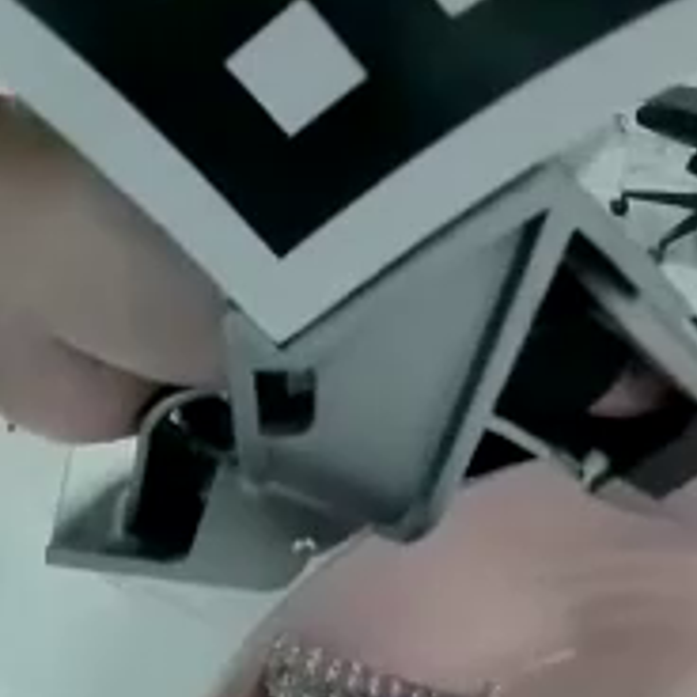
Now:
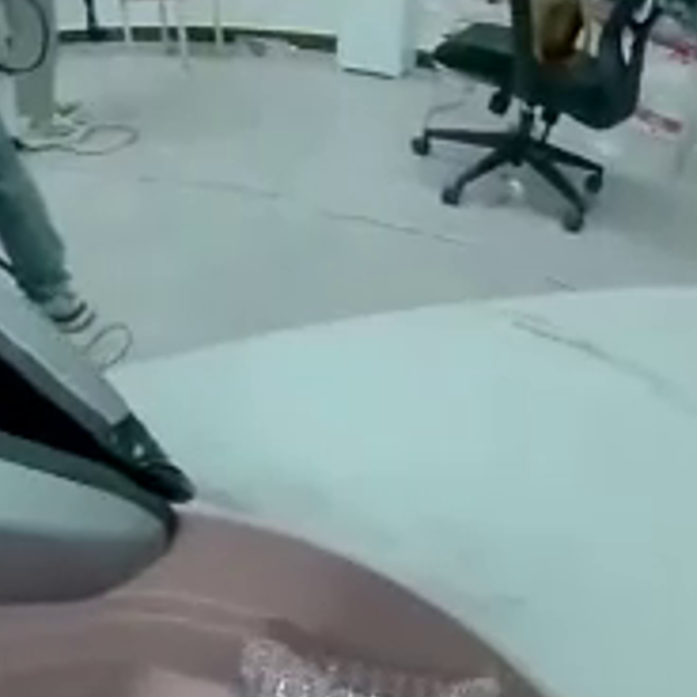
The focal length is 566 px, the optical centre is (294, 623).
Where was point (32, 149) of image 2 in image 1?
hidden
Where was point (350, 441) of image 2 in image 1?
out of view
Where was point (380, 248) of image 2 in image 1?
hidden
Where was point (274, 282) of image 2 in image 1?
hidden
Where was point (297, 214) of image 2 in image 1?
hidden
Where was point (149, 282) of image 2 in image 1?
hidden
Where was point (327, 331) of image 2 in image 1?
out of view
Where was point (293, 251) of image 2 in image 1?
hidden
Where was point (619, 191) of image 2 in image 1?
out of view
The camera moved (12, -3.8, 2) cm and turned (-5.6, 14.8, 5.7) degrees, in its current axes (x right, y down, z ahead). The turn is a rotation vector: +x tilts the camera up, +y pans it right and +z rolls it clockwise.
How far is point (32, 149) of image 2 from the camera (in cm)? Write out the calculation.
Same point in image 1: hidden, so can't triangulate
Depth by eye ≈ 181.9 cm
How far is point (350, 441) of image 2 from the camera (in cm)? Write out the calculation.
Same point in image 1: out of view, so can't triangulate
Depth by eye ≈ 17.6 cm
